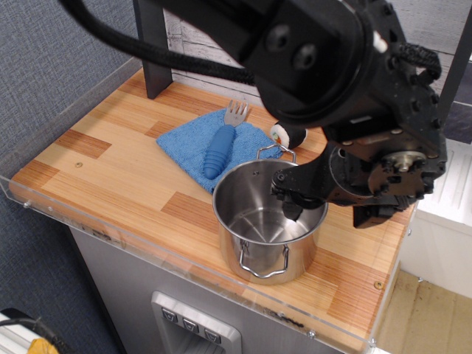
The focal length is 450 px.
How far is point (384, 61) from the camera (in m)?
0.166
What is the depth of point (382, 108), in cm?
17.3
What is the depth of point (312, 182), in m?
0.318
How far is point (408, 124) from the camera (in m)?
0.173
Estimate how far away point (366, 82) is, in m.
0.146
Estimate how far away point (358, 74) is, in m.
0.150
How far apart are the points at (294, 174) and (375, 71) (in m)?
0.177
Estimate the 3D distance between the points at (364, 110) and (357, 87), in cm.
3.2
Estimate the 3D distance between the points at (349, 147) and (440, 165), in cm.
7.4
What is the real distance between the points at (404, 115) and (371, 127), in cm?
1.8
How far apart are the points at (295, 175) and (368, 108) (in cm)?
14.9
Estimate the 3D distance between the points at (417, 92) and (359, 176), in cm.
7.1
